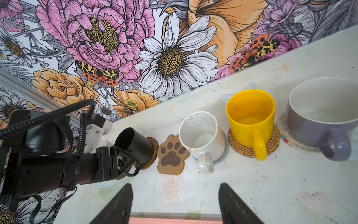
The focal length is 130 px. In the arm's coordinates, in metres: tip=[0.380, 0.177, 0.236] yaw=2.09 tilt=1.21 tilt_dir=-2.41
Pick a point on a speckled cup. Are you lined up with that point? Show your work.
Speckled cup: pixel (201, 135)
Where the gripper would land if it went straight down: (230, 213)
Gap right in the picture ≈ -0.029 m
Gap up in the picture ≈ 0.167 m
Picture right, in the arm's axes = (cos(yaw), sin(yaw)) = (cos(2.09), sin(2.09)) = (-0.496, 0.868)
Picture up, in the arm's axes = (-sin(yaw), cos(yaw)) = (-0.868, -0.496)
Move = gap right × picture right + gap up × picture up = -0.029 × (-0.496, 0.868) + 0.167 × (-0.868, -0.496) = (-0.131, -0.108) m
New position = tip + move = (0.380, 0.177) + (-0.131, -0.108) = (0.249, 0.069) m
Length of the move = √((-0.131)² + (-0.108)²) = 0.170 m
Lined up (within 0.02 m)? 0.170 ≥ 0.02, so no
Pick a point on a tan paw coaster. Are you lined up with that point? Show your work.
Tan paw coaster: pixel (172, 155)
Where the gripper would land if it went straight down: (230, 213)
Gap right in the picture ≈ -0.129 m
Gap up in the picture ≈ 0.141 m
Picture right, in the arm's axes = (cos(yaw), sin(yaw)) = (cos(2.09), sin(2.09)) = (-0.496, 0.868)
Picture up, in the arm's axes = (-sin(yaw), cos(yaw)) = (-0.868, -0.496)
Move = gap right × picture right + gap up × picture up = -0.129 × (-0.496, 0.868) + 0.141 × (-0.868, -0.496) = (-0.058, -0.182) m
New position = tip + move = (0.380, 0.177) + (-0.058, -0.182) = (0.322, -0.005) m
Length of the move = √((-0.058)² + (-0.182)²) = 0.191 m
Lined up (within 0.02 m)? 0.191 ≥ 0.02, so no
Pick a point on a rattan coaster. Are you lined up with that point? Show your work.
Rattan coaster: pixel (236, 147)
Where the gripper would land if it went straight down: (230, 213)
Gap right in the picture ≈ 0.048 m
Gap up in the picture ≈ 0.121 m
Picture right, in the arm's axes = (cos(yaw), sin(yaw)) = (cos(2.09), sin(2.09)) = (-0.496, 0.868)
Picture up, in the arm's axes = (-sin(yaw), cos(yaw)) = (-0.868, -0.496)
Move = gap right × picture right + gap up × picture up = 0.048 × (-0.496, 0.868) + 0.121 × (-0.868, -0.496) = (-0.129, -0.018) m
New position = tip + move = (0.380, 0.177) + (-0.129, -0.018) = (0.251, 0.159) m
Length of the move = √((-0.129)² + (-0.018)²) = 0.130 m
Lined up (within 0.02 m)? 0.130 ≥ 0.02, so no
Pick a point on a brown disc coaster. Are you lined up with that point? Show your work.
Brown disc coaster: pixel (154, 146)
Where the gripper would land if it went straight down: (230, 213)
Gap right in the picture ≈ -0.198 m
Gap up in the picture ≈ 0.185 m
Picture right, in the arm's axes = (cos(yaw), sin(yaw)) = (cos(2.09), sin(2.09)) = (-0.496, 0.868)
Picture up, in the arm's axes = (-sin(yaw), cos(yaw)) = (-0.868, -0.496)
Move = gap right × picture right + gap up × picture up = -0.198 × (-0.496, 0.868) + 0.185 × (-0.868, -0.496) = (-0.062, -0.264) m
New position = tip + move = (0.380, 0.177) + (-0.062, -0.264) = (0.318, -0.087) m
Length of the move = √((-0.062)² + (-0.264)²) = 0.271 m
Lined up (within 0.02 m)? 0.271 ≥ 0.02, so no
